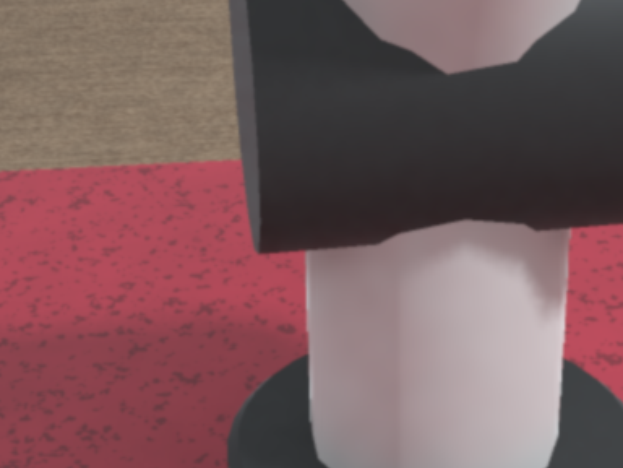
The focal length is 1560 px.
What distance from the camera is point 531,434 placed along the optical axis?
497 millimetres

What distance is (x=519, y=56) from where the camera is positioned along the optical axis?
16.36 inches

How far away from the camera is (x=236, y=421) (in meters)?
0.54

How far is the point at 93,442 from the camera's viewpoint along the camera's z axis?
1.934ft

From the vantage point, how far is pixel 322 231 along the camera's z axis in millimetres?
442

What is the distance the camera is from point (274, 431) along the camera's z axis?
53.3cm

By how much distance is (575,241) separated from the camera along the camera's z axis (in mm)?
718

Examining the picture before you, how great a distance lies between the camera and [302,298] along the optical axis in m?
0.68

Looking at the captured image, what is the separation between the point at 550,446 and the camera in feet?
1.69
